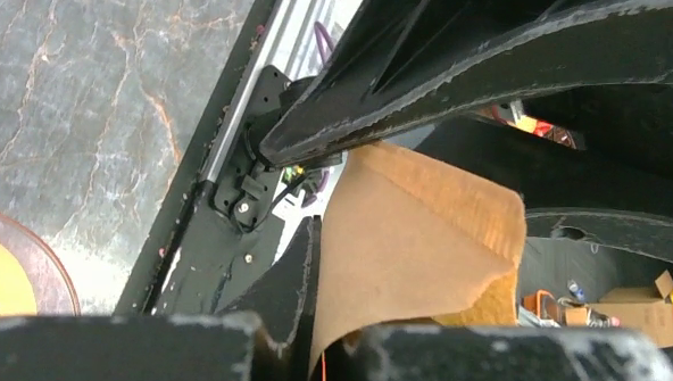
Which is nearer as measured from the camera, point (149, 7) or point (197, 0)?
point (149, 7)

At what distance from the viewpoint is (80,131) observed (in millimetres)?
426

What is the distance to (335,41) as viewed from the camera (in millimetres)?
708

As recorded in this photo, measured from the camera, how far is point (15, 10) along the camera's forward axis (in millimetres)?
400

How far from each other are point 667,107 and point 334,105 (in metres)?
0.09

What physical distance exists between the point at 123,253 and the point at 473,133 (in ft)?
1.19

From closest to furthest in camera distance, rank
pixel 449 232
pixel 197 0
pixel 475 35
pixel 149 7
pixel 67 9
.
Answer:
pixel 449 232
pixel 475 35
pixel 67 9
pixel 149 7
pixel 197 0

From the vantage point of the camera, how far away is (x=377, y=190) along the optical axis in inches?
4.91

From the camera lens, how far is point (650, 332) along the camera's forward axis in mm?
3273

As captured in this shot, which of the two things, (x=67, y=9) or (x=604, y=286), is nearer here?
(x=67, y=9)

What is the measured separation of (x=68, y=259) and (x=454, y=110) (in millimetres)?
384

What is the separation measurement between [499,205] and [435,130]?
0.09 meters

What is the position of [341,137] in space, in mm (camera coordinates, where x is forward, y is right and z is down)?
(135, 1, -15)

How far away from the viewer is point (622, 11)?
0.09 metres

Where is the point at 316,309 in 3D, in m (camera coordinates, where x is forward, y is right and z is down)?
(0.081, -0.003, 0.019)

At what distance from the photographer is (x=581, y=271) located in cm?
362.4

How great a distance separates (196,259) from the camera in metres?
0.49

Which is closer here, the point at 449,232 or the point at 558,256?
the point at 449,232

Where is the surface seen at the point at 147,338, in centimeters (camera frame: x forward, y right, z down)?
(3.3, -1.3, 1.0)

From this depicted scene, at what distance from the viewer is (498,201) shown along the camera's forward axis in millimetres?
103

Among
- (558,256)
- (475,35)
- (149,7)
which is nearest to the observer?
(475,35)

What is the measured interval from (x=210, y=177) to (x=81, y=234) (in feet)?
0.46

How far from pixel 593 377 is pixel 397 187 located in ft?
0.30
